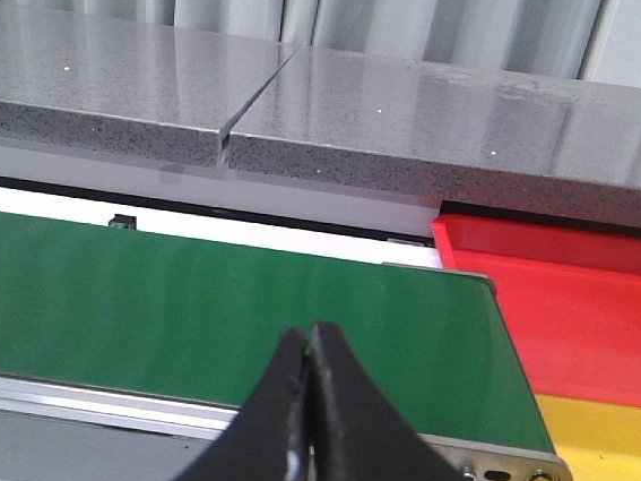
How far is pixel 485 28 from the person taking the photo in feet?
3.485

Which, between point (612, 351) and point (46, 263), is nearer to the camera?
point (46, 263)

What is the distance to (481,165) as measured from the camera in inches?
20.73

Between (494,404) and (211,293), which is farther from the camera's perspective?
(211,293)

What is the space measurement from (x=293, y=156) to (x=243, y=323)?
251 millimetres

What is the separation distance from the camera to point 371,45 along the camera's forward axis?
1.097m

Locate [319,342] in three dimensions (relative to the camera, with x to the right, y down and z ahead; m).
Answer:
(0.000, 0.019, 0.103)

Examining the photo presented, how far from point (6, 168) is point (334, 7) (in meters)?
0.693

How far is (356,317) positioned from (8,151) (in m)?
0.430

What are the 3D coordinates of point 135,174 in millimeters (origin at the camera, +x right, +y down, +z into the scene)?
(-189, -67, 561)

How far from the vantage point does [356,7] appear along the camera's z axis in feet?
3.503

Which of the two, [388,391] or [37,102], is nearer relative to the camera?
[388,391]

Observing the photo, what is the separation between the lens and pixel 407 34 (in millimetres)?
1075

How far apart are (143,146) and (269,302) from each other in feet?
0.900

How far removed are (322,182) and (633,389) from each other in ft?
0.991

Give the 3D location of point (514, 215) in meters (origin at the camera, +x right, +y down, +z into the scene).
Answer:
(0.192, -0.025, 0.557)

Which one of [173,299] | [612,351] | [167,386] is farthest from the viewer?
[612,351]

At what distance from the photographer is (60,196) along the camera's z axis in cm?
57.1

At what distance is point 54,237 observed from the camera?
365 millimetres

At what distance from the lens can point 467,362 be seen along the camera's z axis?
308mm

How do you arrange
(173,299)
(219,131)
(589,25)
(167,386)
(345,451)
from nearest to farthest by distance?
(345,451) → (167,386) → (173,299) → (219,131) → (589,25)

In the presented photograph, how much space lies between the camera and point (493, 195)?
0.532m

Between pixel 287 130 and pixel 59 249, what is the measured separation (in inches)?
10.42
